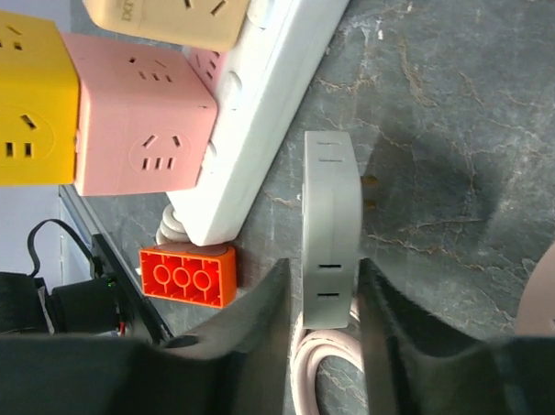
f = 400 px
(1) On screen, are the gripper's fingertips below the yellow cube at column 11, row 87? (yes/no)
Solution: yes
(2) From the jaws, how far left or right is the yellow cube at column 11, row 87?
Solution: left: 122 millimetres
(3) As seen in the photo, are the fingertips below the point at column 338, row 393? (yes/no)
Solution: no
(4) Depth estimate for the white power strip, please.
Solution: 174 millimetres
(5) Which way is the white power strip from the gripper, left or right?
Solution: left
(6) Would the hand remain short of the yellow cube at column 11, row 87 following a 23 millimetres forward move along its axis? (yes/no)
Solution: yes
